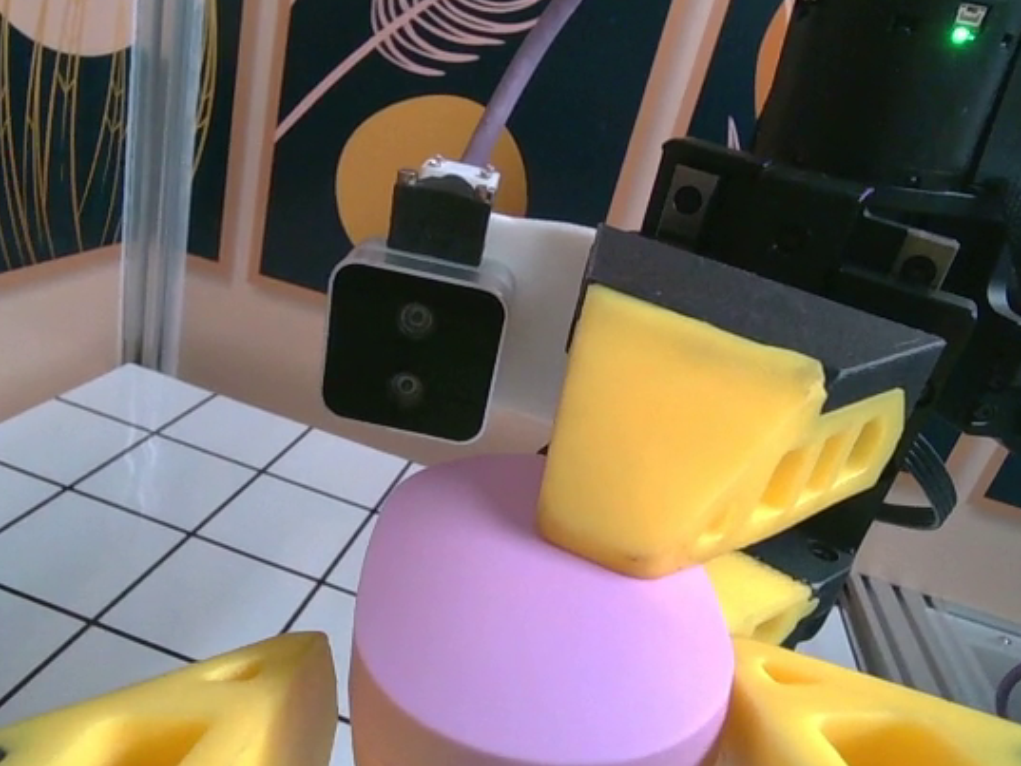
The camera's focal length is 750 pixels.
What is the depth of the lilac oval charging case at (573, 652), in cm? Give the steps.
True span ≈ 3.7 cm
Endpoints: (352, 652), (731, 652)
Apparent span = 731 − 352 = 379 px
Depth = focal length × true span / apparent span = 750 × 3.7 / 379 = 7.3 cm
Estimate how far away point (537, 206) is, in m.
0.656
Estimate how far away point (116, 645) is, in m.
0.428
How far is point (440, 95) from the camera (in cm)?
64.1
